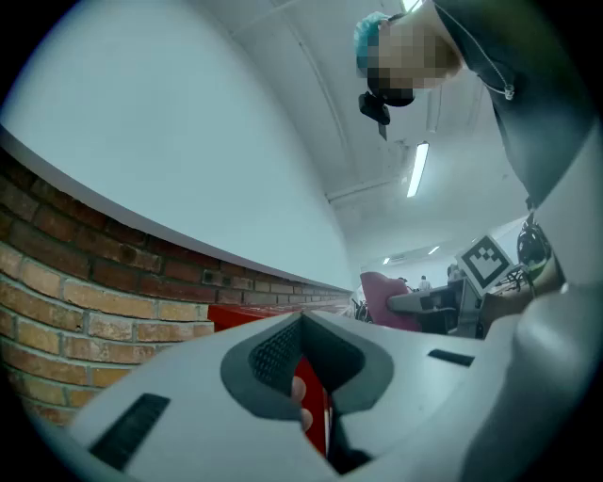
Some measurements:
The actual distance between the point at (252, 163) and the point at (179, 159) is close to 308 mm.
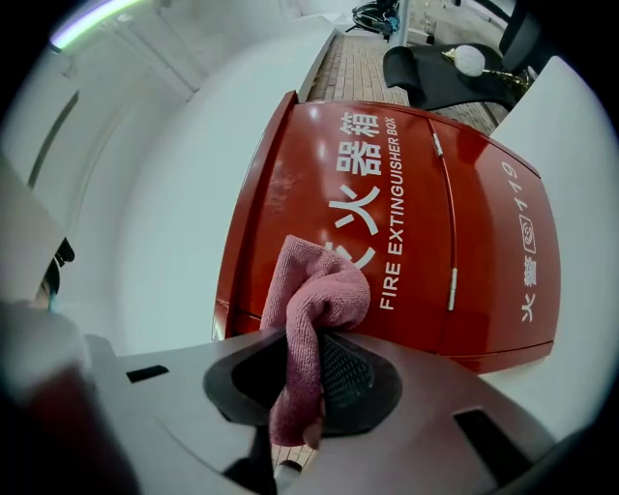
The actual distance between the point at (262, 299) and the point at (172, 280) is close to 220 mm.
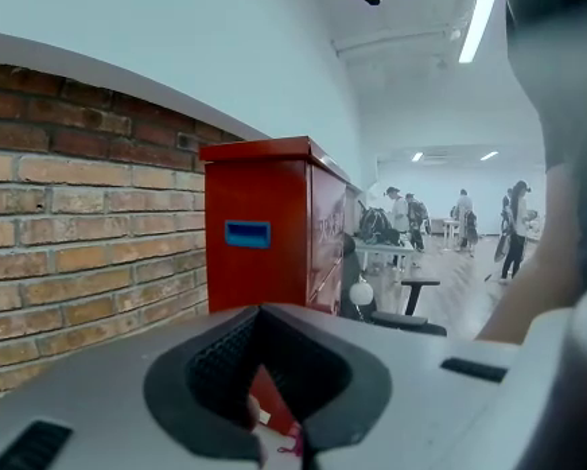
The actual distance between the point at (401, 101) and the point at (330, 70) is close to 1875 mm.
